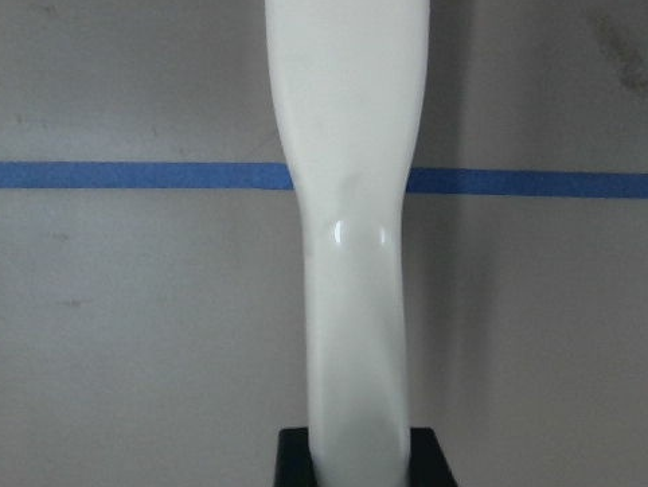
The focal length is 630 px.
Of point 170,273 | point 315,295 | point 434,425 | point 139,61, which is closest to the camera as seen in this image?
point 315,295

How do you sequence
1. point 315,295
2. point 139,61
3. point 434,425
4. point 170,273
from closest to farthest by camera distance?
point 315,295 → point 139,61 → point 170,273 → point 434,425

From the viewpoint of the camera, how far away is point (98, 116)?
8.86 inches

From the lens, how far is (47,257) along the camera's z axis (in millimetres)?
236

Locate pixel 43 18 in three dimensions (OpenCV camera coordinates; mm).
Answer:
(-98, -79, 215)

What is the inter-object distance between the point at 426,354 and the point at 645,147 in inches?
4.63

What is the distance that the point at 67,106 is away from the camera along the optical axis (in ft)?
0.73

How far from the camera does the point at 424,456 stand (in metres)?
0.14

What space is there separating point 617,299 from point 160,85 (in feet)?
0.65

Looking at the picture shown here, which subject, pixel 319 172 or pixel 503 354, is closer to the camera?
pixel 319 172

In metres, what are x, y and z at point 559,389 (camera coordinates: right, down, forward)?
(0.100, 0.062, 0.268)

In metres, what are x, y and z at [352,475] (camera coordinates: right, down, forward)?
(0.007, 0.053, 0.142)

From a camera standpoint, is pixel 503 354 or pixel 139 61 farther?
pixel 503 354

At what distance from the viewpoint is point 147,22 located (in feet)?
0.72

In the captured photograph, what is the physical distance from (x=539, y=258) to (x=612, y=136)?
0.05m

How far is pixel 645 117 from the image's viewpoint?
241 millimetres

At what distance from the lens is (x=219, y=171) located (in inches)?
9.19

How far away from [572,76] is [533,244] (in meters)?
0.07

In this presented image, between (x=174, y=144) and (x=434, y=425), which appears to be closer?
(x=174, y=144)

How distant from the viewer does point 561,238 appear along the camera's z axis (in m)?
0.25

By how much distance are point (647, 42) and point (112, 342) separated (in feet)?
0.77

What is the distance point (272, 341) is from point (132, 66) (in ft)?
0.38

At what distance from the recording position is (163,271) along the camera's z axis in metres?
0.24
